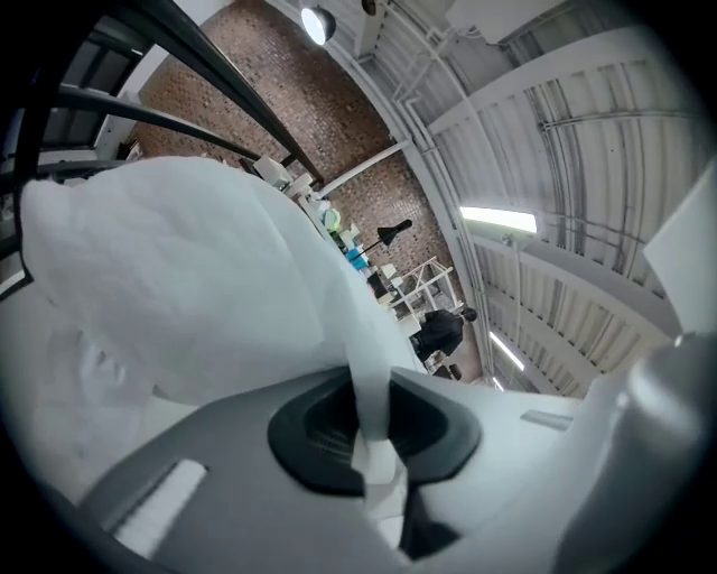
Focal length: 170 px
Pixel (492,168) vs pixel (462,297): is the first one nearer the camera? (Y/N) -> Y.
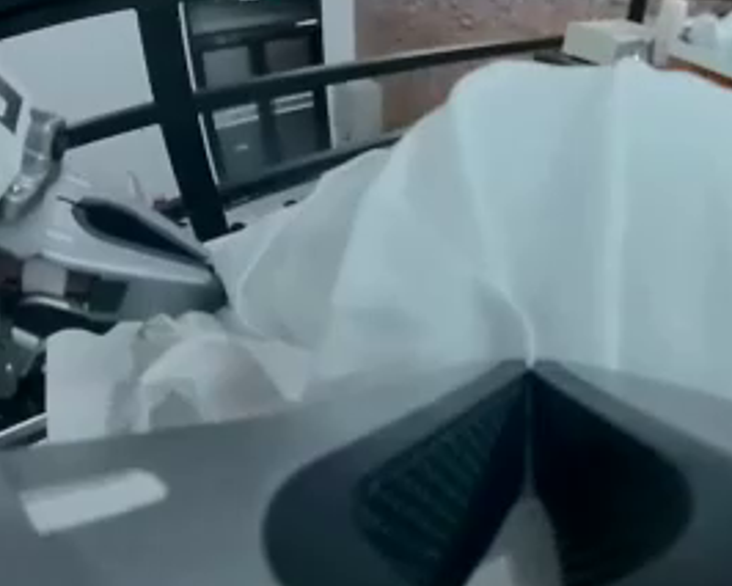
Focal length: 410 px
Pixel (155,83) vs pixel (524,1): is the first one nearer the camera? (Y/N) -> Y.
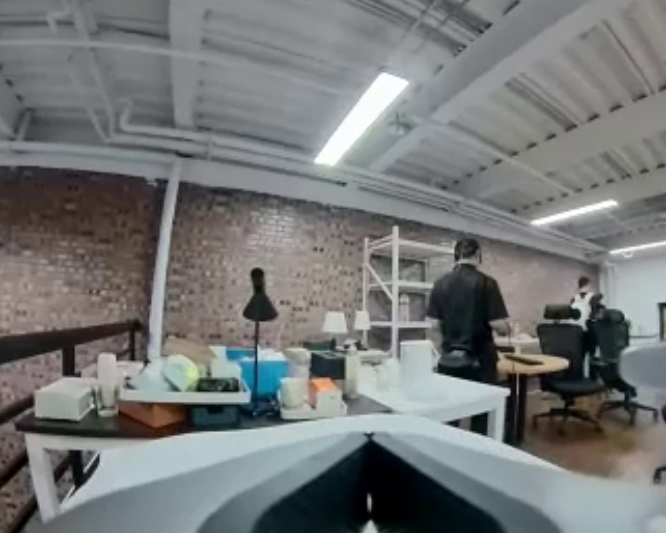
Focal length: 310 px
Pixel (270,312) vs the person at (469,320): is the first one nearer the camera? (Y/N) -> Y.
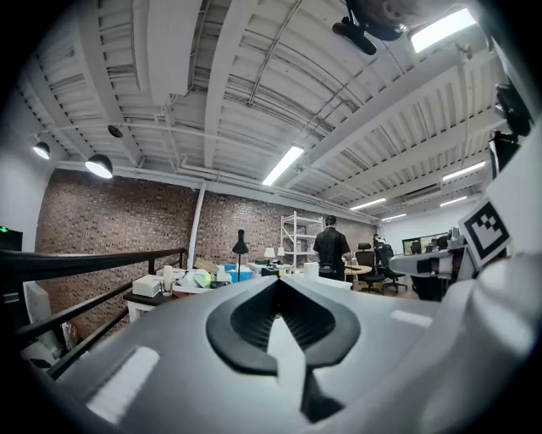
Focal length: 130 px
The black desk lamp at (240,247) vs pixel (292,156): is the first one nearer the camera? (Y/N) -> Y.
